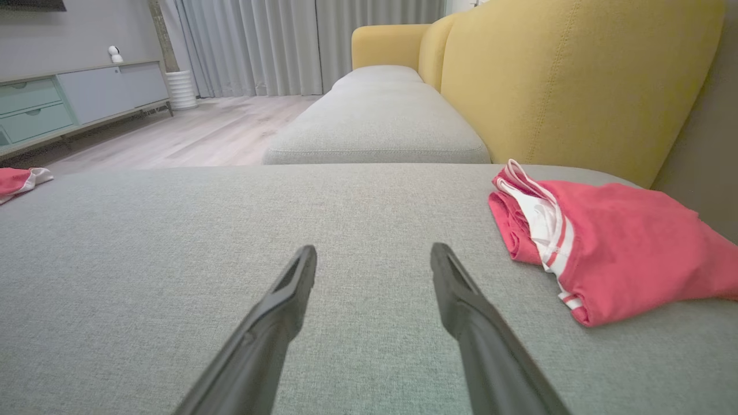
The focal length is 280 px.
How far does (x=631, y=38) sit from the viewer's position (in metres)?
0.44

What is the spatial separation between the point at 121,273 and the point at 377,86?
124.9cm

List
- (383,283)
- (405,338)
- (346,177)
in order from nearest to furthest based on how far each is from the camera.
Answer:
(405,338), (383,283), (346,177)

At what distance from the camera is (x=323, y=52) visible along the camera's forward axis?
3348mm

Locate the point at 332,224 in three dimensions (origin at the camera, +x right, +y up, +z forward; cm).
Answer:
(-3.7, 0.6, 28.8)

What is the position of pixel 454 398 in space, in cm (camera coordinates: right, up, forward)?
(4.8, -9.5, 15.9)

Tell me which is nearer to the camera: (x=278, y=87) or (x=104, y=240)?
(x=104, y=240)

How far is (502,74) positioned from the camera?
0.66 m

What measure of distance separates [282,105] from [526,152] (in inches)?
115.55

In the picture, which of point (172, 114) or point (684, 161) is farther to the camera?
point (172, 114)

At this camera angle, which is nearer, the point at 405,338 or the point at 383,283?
the point at 405,338

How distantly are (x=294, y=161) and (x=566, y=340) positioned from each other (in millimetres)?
620

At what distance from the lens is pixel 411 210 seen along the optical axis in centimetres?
30.7

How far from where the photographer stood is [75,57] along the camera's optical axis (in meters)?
2.06

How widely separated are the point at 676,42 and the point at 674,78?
0.194 ft

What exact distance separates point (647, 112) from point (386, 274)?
615mm

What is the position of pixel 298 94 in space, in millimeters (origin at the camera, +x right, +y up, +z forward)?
(-904, 1736, 3601)

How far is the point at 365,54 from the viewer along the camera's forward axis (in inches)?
102.33

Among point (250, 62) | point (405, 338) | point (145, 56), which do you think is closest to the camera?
point (405, 338)

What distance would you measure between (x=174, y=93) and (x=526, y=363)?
373.9 centimetres

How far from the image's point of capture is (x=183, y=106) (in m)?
2.96

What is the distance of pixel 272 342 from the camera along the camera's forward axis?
0.231 ft

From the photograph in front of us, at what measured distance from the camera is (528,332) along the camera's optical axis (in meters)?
0.19
